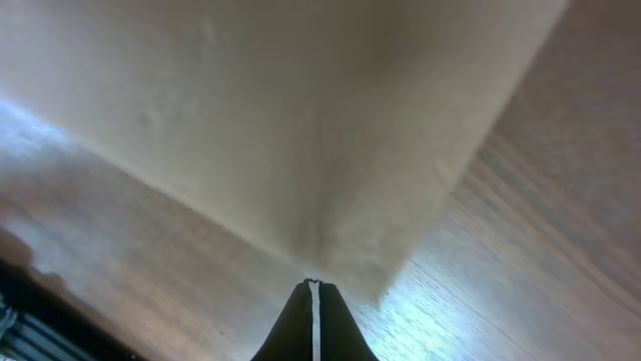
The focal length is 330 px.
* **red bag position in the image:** Not visible.
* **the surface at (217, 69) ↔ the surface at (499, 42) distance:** 7.2 in.
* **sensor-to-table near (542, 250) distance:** 8.9 in.
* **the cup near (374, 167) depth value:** Not in frame.
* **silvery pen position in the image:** Not found.
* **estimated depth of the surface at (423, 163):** 8.7 in.
